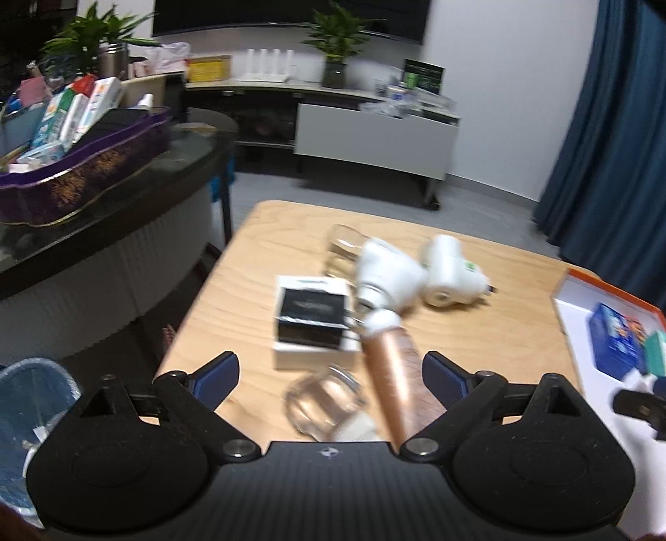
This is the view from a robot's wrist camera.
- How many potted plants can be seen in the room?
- There are two potted plants.
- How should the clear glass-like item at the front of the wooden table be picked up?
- Gently, with a light grip.
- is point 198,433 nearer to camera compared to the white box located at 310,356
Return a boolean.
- True
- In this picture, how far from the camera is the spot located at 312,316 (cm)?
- 20.2 cm
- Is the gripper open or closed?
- The gripper is open.
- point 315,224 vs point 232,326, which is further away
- Point 315,224
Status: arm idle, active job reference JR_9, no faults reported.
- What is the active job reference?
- JR_9
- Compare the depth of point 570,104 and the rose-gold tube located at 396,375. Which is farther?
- Point 570,104
